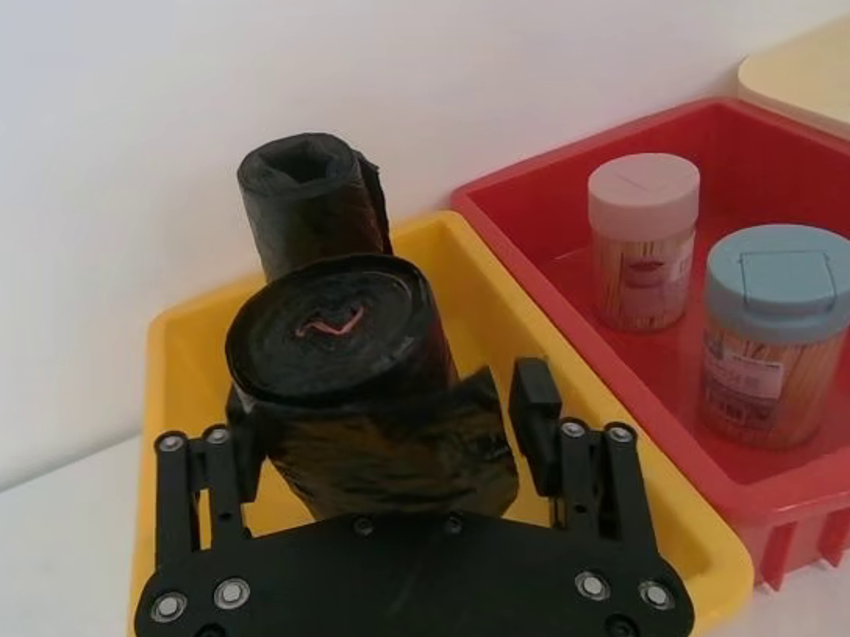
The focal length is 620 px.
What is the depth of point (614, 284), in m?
0.322
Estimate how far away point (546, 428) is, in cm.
15.4
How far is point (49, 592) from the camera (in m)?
0.312
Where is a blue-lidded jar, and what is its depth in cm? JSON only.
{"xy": [783, 281], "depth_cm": 22.1}
